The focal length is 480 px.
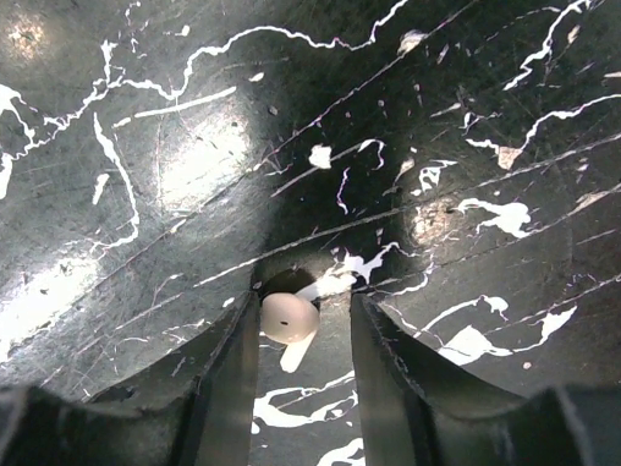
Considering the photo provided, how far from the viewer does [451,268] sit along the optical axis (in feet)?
0.471

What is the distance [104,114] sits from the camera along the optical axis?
128 millimetres

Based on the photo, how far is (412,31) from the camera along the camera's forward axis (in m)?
0.114

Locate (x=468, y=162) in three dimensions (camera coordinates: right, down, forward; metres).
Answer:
(0.042, -0.019, 0.128)

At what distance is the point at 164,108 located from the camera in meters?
0.126

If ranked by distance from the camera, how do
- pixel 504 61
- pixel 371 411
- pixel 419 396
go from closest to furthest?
pixel 419 396, pixel 371 411, pixel 504 61

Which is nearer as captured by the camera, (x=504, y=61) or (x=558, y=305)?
(x=504, y=61)

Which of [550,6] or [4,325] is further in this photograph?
[4,325]

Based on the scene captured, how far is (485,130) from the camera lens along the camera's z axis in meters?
0.124

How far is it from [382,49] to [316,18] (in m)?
0.017

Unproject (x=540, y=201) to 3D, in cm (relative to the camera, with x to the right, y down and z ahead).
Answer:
(6.4, -0.9, 13.2)

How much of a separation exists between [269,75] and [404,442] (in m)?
0.092

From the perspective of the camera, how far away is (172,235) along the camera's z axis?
0.144 metres

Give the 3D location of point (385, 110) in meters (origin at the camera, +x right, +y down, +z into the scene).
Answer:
(0.019, -0.031, 0.123)

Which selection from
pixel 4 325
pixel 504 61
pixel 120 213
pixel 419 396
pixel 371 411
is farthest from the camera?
pixel 4 325

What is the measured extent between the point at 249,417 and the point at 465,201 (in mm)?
83

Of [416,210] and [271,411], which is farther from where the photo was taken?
[271,411]

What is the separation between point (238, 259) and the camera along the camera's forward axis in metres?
0.146

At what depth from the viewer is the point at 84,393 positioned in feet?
0.583

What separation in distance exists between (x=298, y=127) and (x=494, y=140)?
5.1cm

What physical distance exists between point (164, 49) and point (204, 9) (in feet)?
0.047

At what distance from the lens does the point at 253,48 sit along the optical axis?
118 millimetres
